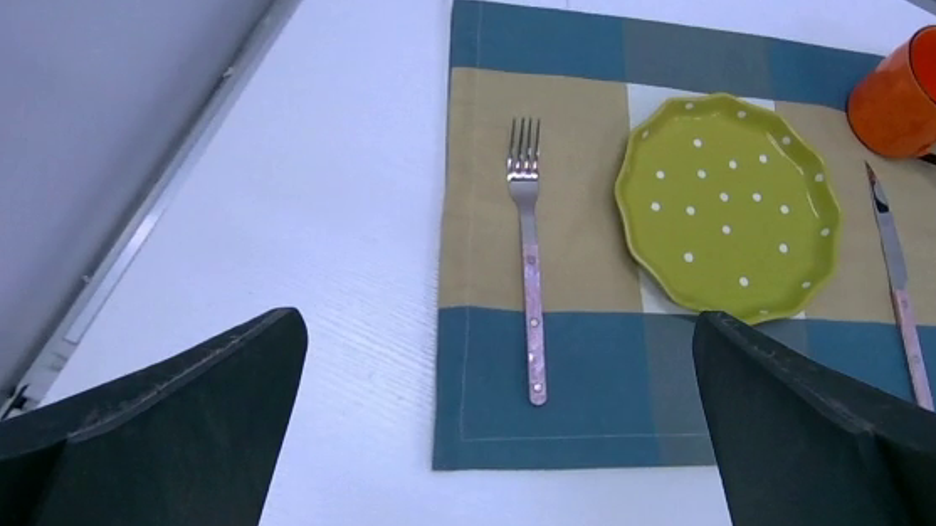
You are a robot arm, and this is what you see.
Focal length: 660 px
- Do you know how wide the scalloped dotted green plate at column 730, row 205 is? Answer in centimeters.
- 19.1 cm.
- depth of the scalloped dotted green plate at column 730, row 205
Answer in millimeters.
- 532 mm.
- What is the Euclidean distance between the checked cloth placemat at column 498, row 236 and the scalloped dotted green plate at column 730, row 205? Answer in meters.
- 0.193 m.
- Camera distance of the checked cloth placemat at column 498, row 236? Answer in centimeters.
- 48.9 cm.
